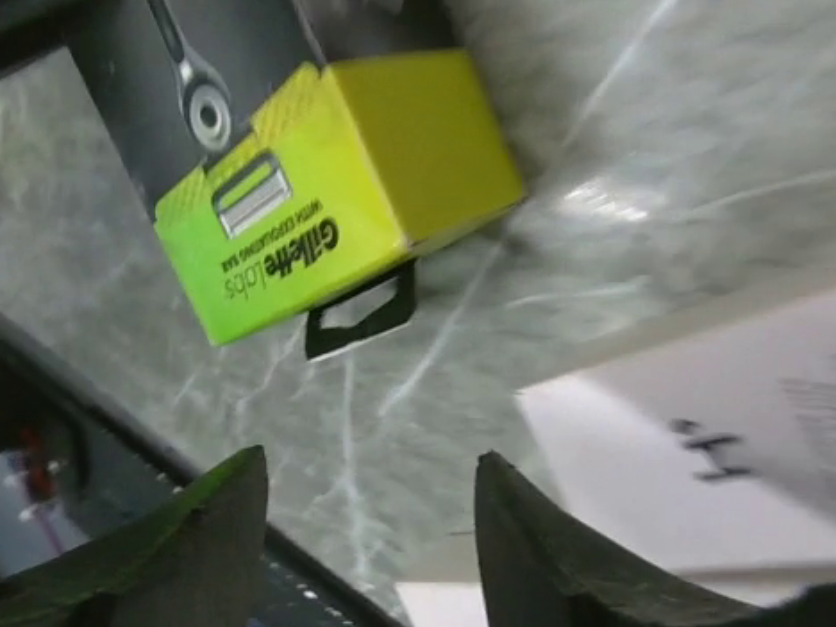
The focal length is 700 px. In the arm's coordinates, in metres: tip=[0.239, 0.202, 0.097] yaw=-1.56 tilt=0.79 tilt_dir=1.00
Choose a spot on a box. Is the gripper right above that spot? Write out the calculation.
Box: at (293, 104)
Where the gripper would land: (564, 339)
Gap right in the picture: about -0.049 m
Gap up in the picture: about 0.067 m
Picture right, in the arm's axes = (cos(yaw), sin(yaw)) = (cos(-1.56), sin(-1.56)) = (0.011, -1.000)
Picture up, in the arm's axes = (-sin(yaw), cos(yaw)) = (1.000, 0.011)
Move = gap right * picture right + gap up * picture up = -0.049 * (0.011, -1.000) + 0.067 * (1.000, 0.011) = (0.066, 0.050) m
Goal = tip + move = (0.239, 0.202) + (0.066, 0.050) = (0.305, 0.252) m
Distance to move = sqrt(0.066^2 + 0.050^2) = 0.083 m
Lined up (within 0.02 m)? 0.083 >= 0.02, so no
